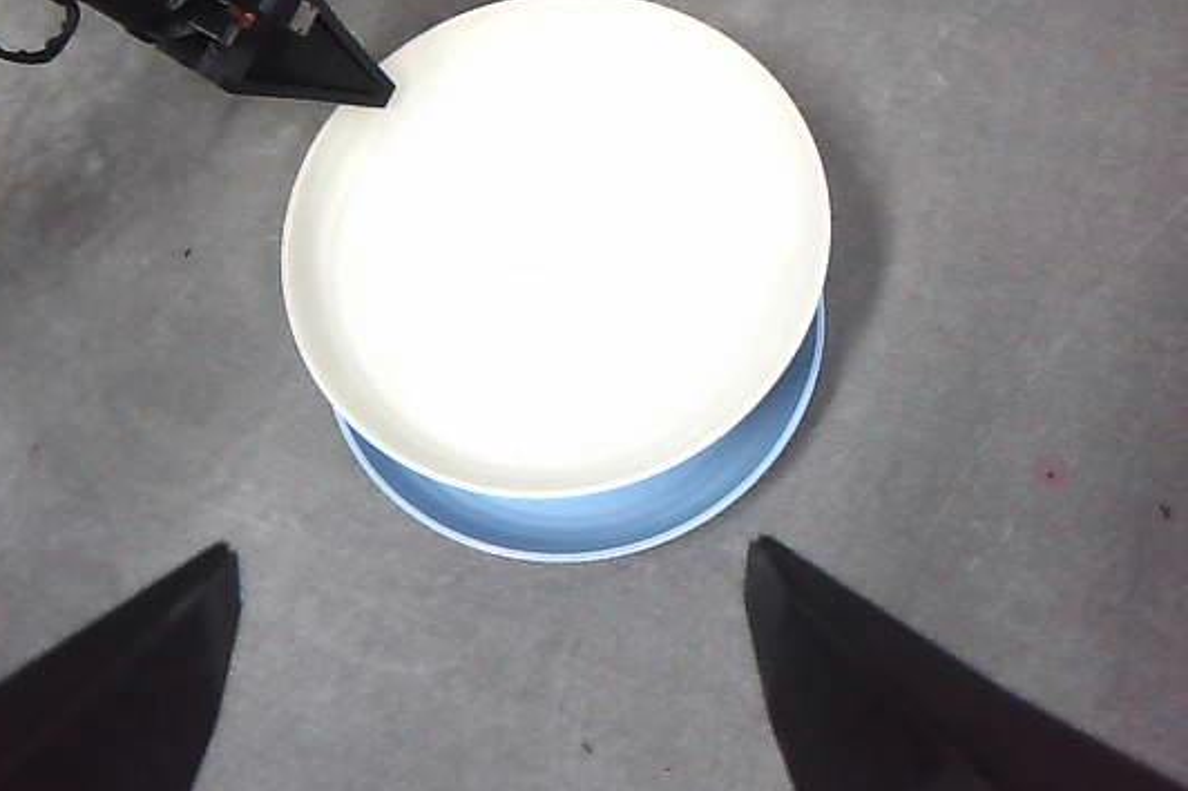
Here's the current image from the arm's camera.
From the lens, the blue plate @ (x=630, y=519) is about 14.7 in away.
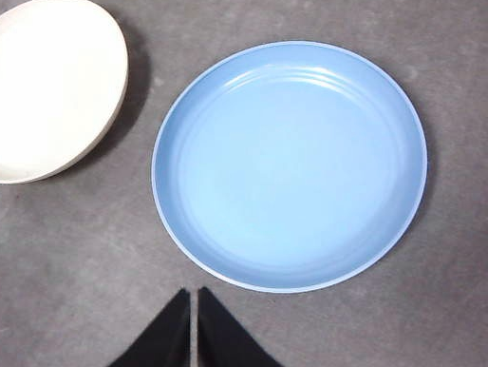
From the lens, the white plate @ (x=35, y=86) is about 17.0 in away.
